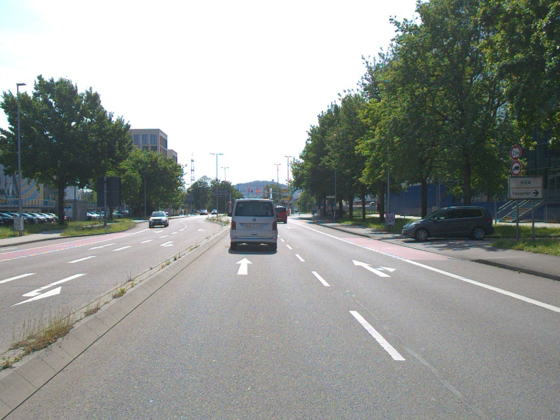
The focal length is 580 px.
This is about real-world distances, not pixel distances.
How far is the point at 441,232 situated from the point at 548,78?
41.4ft

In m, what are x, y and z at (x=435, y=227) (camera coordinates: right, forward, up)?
(8.04, 30.21, -0.89)

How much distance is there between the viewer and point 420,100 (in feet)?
137

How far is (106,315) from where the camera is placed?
7617 millimetres

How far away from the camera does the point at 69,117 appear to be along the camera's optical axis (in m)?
53.9

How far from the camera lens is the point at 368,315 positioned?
28.7ft

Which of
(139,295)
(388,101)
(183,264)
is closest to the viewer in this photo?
(139,295)

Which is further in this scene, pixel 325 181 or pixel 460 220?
pixel 325 181

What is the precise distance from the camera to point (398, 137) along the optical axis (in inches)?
1675

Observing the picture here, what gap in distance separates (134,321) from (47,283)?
5.55 metres

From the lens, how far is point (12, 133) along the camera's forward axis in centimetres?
5863

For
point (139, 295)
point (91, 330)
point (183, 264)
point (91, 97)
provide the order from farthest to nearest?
point (91, 97) > point (183, 264) > point (139, 295) > point (91, 330)

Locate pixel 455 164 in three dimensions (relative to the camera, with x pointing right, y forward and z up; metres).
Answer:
(12.12, 40.50, 2.98)

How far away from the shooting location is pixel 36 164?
54539mm

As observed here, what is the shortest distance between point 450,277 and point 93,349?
10.1 metres

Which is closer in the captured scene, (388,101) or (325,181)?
(388,101)

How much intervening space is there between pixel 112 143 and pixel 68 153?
4.31m

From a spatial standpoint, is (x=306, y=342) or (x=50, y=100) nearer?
(x=306, y=342)

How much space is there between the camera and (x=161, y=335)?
712 cm

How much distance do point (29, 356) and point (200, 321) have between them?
309 centimetres

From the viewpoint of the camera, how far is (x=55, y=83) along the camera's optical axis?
55825 millimetres

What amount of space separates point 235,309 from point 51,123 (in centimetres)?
4963

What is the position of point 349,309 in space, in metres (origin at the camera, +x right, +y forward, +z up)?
(1.10, 9.26, -1.50)
